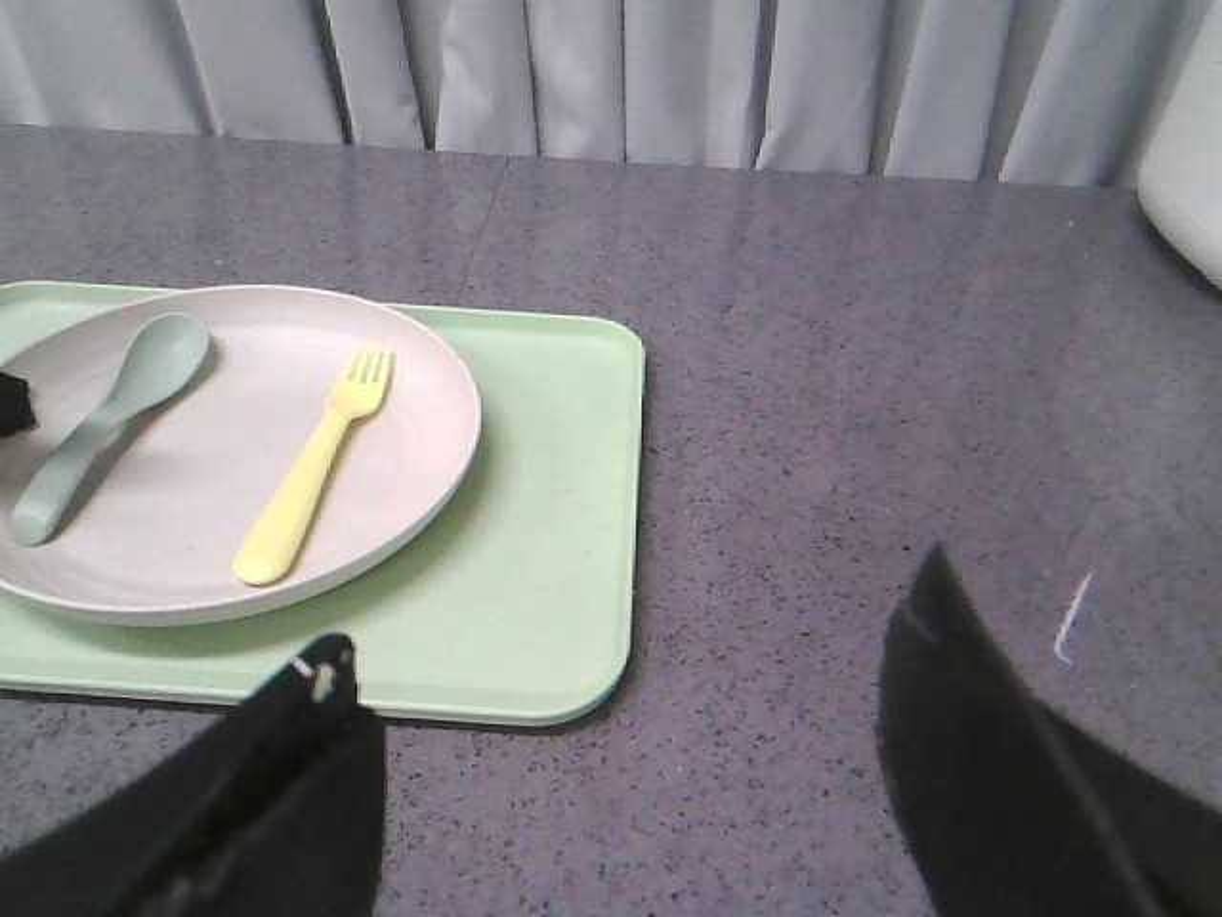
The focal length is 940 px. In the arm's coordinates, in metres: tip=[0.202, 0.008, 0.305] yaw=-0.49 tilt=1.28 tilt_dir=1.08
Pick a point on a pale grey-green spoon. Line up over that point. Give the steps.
Pale grey-green spoon: at (167, 352)
Going straight down, the gripper lands: below the picture
Offset right in the picture ~ -0.229 m
Offset up in the picture ~ 0.337 m
Picture right, in the arm's axes = (cos(yaw), sin(yaw)) = (cos(-0.49), sin(-0.49)) = (0.882, -0.471)
Picture up, in the arm's axes = (-sin(yaw), cos(yaw)) = (0.471, 0.882)
Move = offset right * picture right + offset up * picture up = -0.229 * (0.882, -0.471) + 0.337 * (0.471, 0.882) = (-0.043, 0.405) m
New position = tip + move = (0.202, 0.008) + (-0.043, 0.405) = (0.159, 0.413) m
Distance to move = sqrt((-0.043)**2 + 0.405**2) = 0.407 m
Lined up to begin with (within 0.02 m)? 0.407 >= 0.02, so no
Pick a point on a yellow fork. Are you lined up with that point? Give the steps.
Yellow fork: at (270, 549)
Going straight down, the gripper lands: below the picture
Offset right in the picture ~ -0.142 m
Offset up in the picture ~ 0.207 m
Picture right, in the arm's axes = (cos(yaw), sin(yaw)) = (cos(-0.49), sin(-0.49)) = (0.882, -0.471)
Picture up, in the arm's axes = (-sin(yaw), cos(yaw)) = (0.471, 0.882)
Move = offset right * picture right + offset up * picture up = -0.142 * (0.882, -0.471) + 0.207 * (0.471, 0.882) = (-0.028, 0.249) m
New position = tip + move = (0.202, 0.008) + (-0.028, 0.249) = (0.174, 0.257) m
Distance to move = sqrt((-0.028)**2 + 0.249**2) = 0.251 m
Lined up (within 0.02 m)? 0.251 >= 0.02, so no
